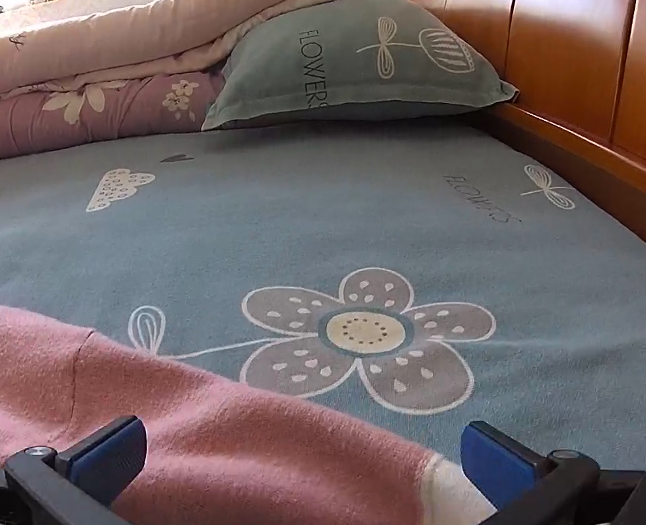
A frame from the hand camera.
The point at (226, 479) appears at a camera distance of 17 centimetres.
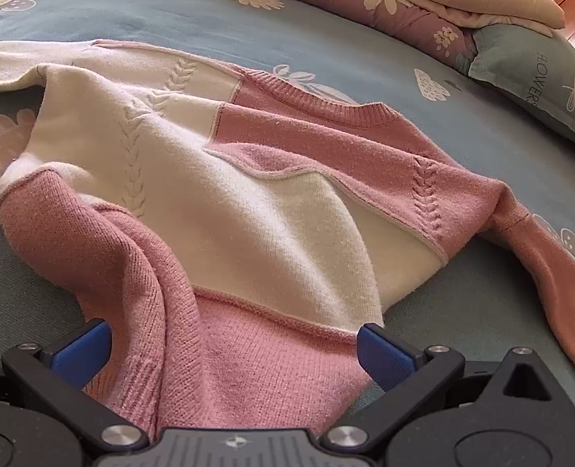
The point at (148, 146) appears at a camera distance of 23 centimetres.
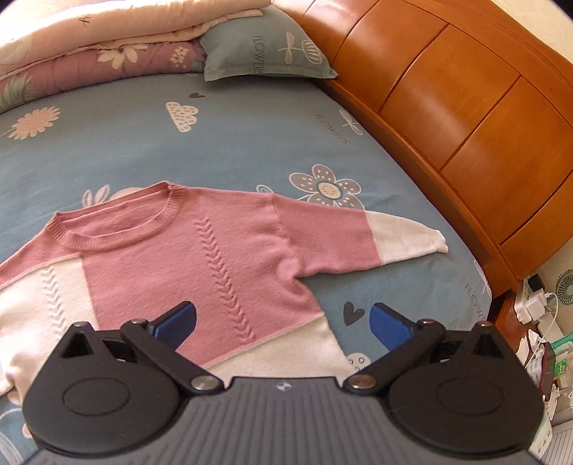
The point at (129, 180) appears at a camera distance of 39 centimetres.
